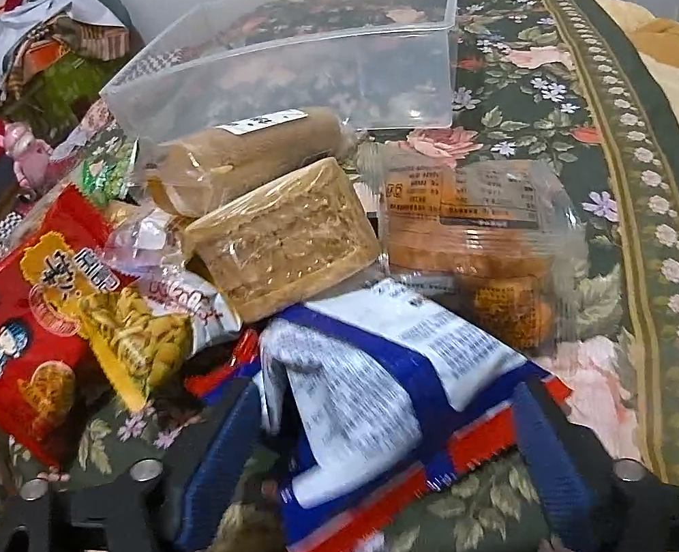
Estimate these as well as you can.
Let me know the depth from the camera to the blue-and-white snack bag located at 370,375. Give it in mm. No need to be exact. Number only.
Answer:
102
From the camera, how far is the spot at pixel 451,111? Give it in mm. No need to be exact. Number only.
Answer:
228
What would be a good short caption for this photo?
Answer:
Gripper reaching for assorted packaged snacks
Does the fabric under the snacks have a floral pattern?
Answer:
Yes, it does.
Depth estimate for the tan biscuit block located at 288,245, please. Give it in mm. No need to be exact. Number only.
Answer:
132
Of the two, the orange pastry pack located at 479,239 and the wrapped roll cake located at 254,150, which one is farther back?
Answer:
wrapped roll cake
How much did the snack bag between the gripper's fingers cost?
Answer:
The photo can't tell us that.
